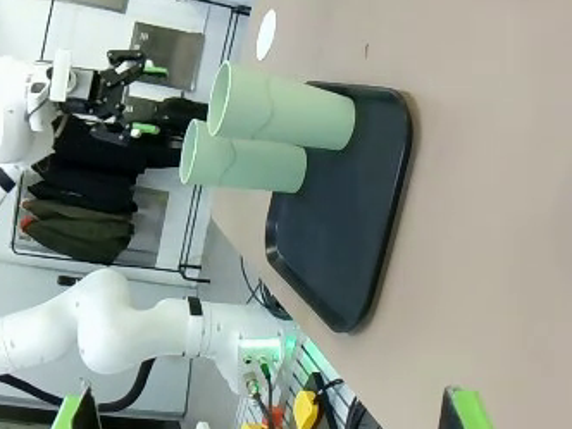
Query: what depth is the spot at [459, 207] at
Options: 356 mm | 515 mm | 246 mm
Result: 515 mm
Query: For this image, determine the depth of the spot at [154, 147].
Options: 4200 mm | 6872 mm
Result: 4200 mm
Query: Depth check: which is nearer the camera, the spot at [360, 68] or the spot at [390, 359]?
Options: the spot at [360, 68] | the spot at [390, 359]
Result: the spot at [390, 359]
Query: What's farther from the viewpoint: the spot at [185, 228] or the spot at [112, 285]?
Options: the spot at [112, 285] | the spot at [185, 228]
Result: the spot at [185, 228]
